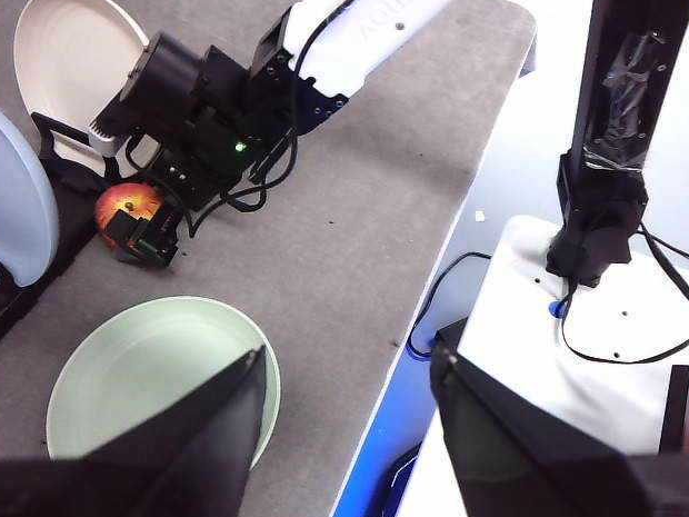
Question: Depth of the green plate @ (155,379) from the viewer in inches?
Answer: Close to 19.1 in.

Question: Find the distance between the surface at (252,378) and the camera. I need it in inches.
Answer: Looks like 4.4 in.

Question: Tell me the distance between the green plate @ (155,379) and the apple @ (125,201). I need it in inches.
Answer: Straight line: 7.1 in.

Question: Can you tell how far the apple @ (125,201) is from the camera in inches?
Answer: Looks like 20.2 in.

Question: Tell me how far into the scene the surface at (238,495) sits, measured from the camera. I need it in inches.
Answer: Estimated at 4.3 in.

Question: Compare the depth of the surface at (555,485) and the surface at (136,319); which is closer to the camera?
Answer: It's the surface at (555,485).

